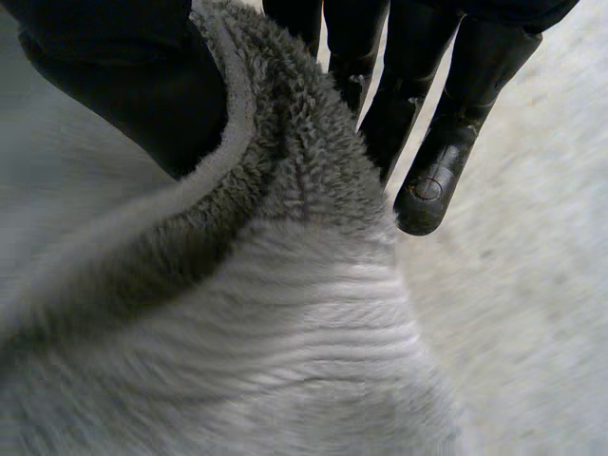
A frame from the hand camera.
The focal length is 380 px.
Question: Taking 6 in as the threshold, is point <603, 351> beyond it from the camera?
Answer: Yes.

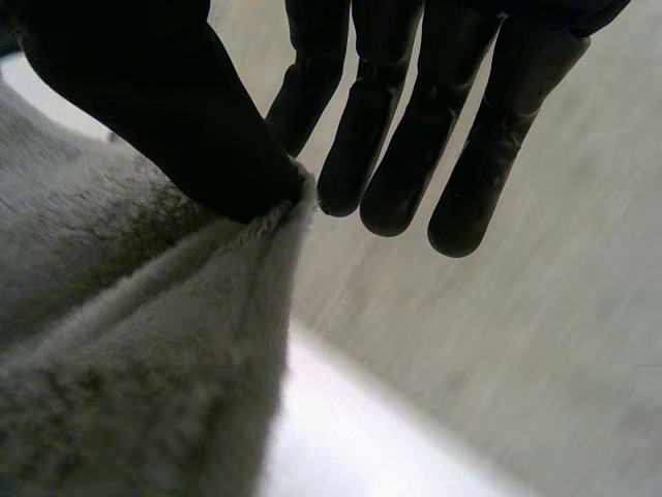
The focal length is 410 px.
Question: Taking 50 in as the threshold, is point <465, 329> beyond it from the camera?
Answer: No.

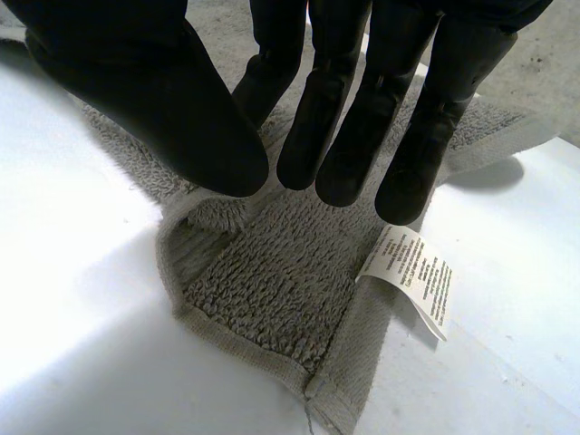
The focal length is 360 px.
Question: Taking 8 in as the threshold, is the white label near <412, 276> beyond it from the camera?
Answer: No.

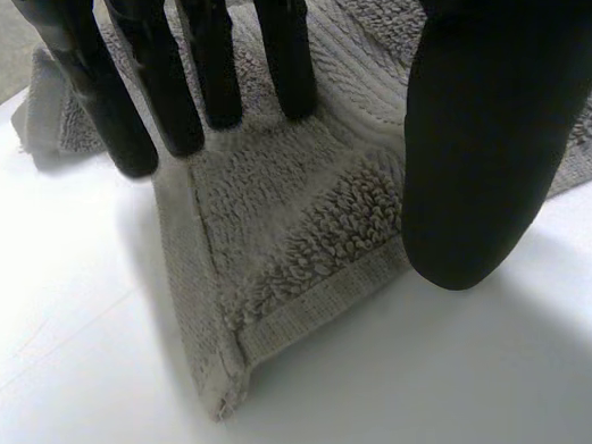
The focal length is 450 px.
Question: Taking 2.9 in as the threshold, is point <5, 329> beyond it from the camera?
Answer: Yes.

